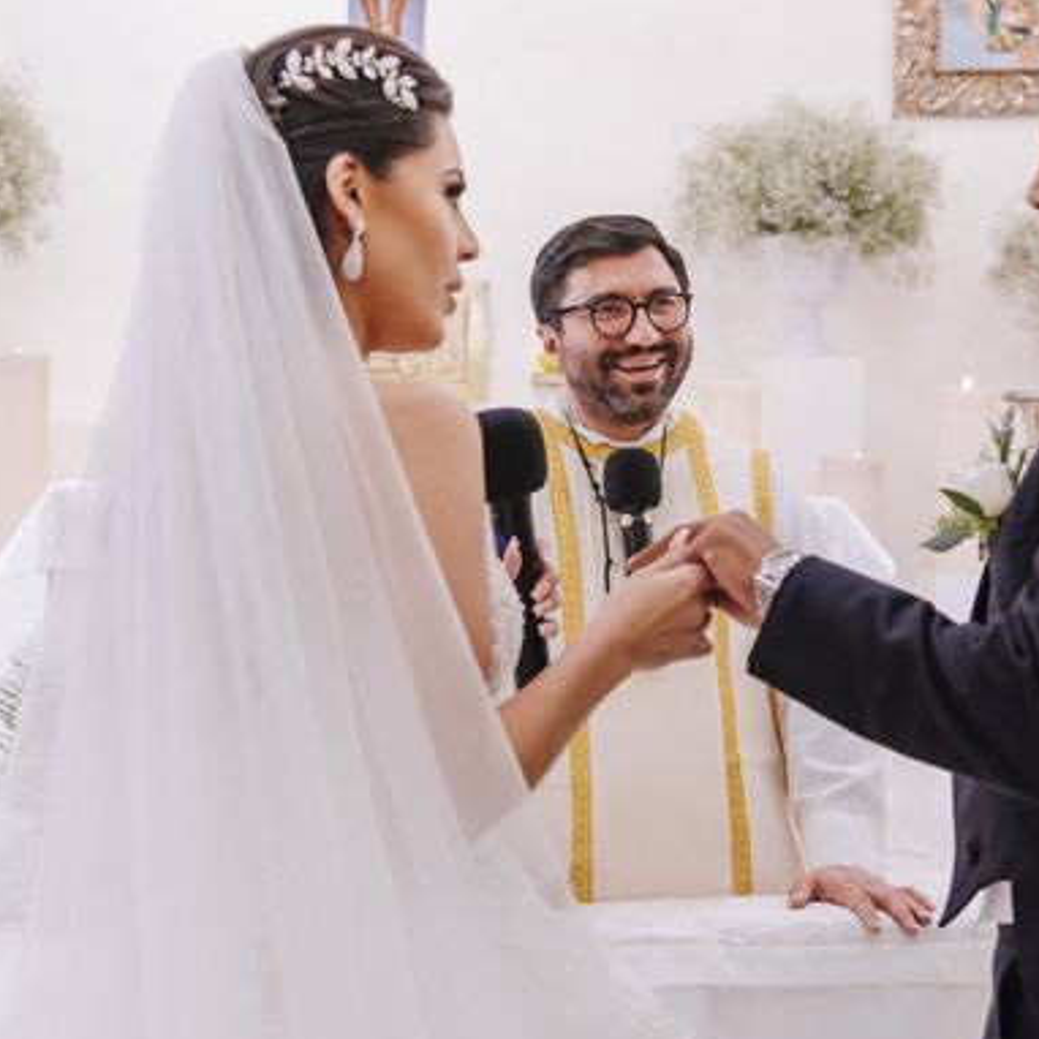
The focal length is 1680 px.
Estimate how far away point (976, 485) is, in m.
2.938
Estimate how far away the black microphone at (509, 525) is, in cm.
218.8
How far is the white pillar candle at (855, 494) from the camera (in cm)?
705.7
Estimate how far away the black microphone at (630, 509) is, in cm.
275.2
